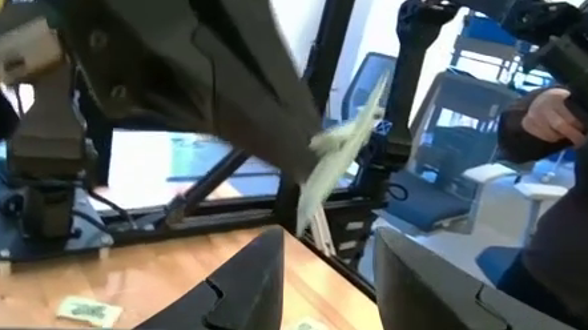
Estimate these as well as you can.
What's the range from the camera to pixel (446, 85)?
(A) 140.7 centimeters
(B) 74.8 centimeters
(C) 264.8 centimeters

C

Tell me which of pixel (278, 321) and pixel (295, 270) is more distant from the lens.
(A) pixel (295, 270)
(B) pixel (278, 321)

A

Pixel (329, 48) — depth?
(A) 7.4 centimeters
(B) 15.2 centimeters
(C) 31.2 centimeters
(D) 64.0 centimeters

D

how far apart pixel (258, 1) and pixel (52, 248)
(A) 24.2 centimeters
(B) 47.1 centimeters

B

